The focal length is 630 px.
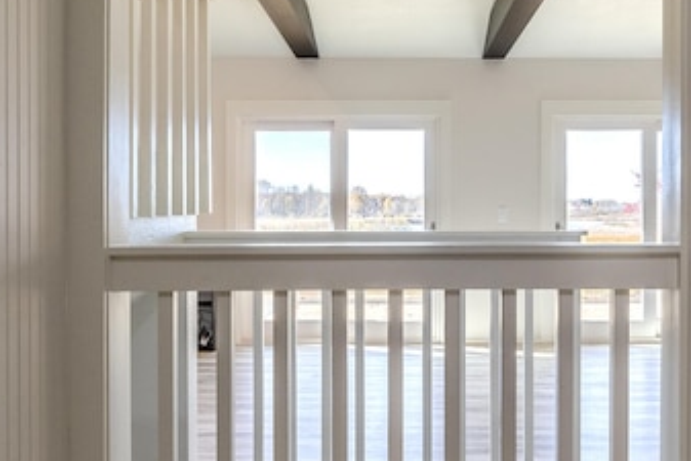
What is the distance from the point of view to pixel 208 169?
2.99 metres

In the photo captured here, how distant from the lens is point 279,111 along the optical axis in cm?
554

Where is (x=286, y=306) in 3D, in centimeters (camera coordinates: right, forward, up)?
(-15, 167, -19)

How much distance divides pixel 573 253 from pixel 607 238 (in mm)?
4183

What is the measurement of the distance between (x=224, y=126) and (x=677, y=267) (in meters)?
4.63

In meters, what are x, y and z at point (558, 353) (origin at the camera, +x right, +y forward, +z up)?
(0.58, 1.67, -0.33)

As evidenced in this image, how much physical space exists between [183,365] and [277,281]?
1.11m

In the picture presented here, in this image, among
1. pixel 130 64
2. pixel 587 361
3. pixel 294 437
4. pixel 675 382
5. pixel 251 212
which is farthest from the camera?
pixel 251 212

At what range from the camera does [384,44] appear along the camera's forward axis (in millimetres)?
5211

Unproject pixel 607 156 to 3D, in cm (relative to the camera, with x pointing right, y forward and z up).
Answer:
(232, 537, 65)

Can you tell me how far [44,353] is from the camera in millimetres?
1506

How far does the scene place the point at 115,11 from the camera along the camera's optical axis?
1609 millimetres

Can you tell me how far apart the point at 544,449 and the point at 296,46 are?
3.54 m

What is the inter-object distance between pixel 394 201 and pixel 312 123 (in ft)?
3.28

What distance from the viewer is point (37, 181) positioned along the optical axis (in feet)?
4.79

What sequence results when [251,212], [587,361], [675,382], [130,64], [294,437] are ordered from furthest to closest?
[251,212]
[587,361]
[294,437]
[130,64]
[675,382]

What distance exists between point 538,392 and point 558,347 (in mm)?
2386

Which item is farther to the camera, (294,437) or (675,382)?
(294,437)

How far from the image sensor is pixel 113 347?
5.39ft

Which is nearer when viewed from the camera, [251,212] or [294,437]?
[294,437]

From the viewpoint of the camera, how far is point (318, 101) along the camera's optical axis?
217 inches

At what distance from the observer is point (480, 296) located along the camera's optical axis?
17.3ft

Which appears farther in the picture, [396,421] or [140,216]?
[140,216]
